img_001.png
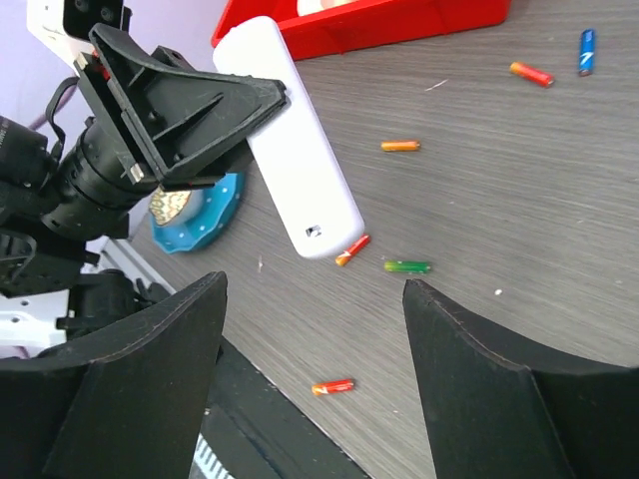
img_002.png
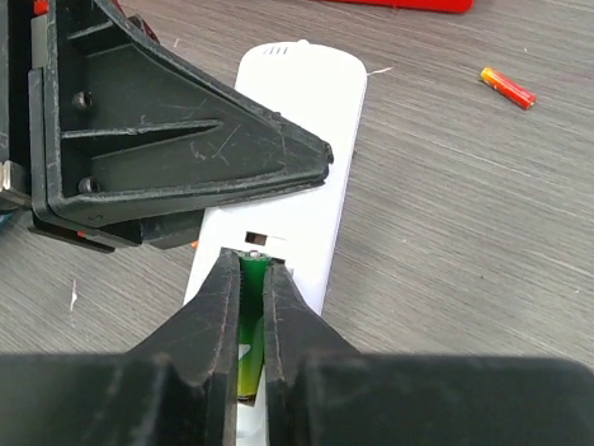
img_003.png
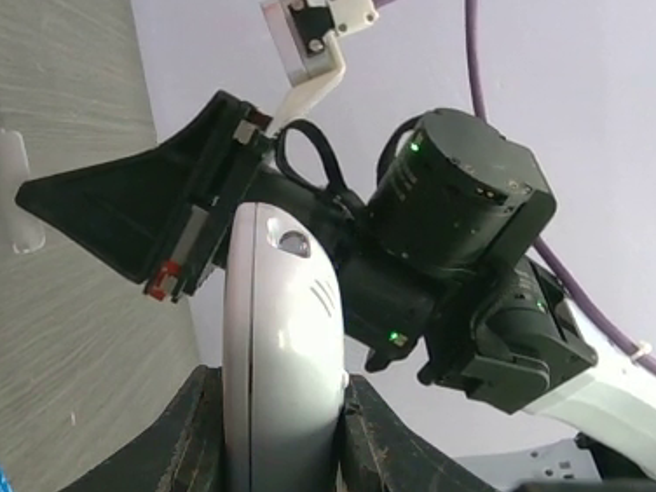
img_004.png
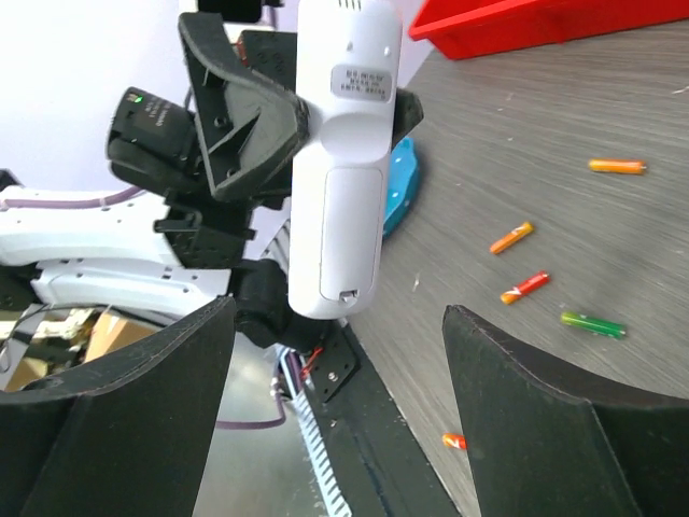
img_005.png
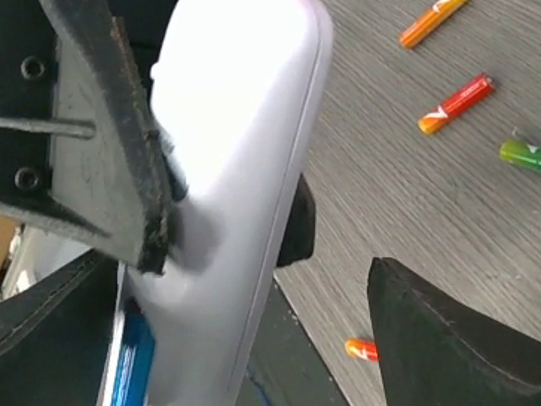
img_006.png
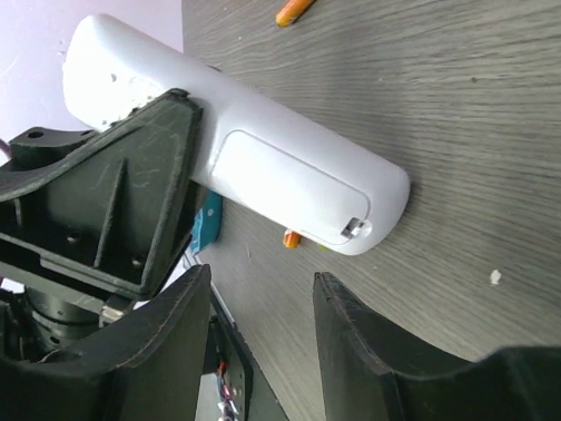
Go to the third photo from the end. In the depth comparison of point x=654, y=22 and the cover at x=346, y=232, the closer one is the cover at x=346, y=232.
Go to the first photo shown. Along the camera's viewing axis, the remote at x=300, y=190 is 22cm out.
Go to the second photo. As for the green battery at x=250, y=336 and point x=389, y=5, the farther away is point x=389, y=5.
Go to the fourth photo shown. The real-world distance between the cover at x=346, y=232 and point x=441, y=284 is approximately 28cm.
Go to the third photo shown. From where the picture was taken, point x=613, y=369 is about 39cm away.
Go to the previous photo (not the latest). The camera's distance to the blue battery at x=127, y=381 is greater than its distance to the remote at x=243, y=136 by 3cm.
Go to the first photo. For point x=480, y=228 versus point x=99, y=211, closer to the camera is point x=99, y=211.
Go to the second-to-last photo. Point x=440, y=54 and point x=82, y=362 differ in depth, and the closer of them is point x=82, y=362.
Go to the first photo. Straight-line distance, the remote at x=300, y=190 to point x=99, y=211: 16cm.
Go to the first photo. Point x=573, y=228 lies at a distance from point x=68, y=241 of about 40cm.
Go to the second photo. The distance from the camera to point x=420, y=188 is 35cm.
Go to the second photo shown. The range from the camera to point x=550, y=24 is 40cm.
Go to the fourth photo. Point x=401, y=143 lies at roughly 59cm from the camera.
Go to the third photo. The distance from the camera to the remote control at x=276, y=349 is 10cm.
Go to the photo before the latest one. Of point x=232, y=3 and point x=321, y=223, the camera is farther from point x=321, y=223.
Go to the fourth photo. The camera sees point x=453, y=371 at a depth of 13cm.
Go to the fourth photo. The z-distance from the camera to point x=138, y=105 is 28cm.
